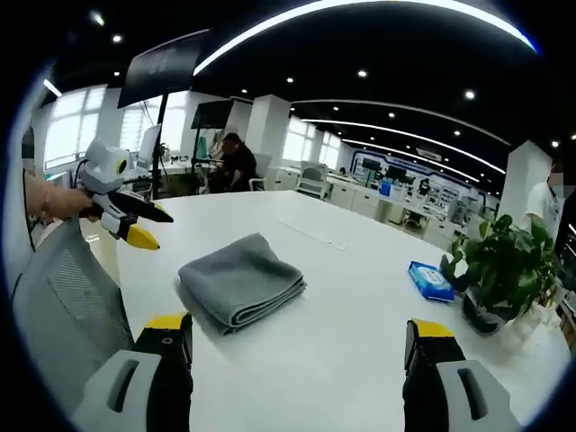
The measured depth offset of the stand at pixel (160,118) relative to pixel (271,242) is 9.8 cm.
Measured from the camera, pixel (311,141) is 571.3 cm away.
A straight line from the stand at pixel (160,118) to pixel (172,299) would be 91.1 cm long.
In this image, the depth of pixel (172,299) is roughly 25.8 cm.
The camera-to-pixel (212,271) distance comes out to 30.7 cm.
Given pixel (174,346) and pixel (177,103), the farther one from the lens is pixel (177,103).
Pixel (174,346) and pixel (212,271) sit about 26.3 cm from each other.
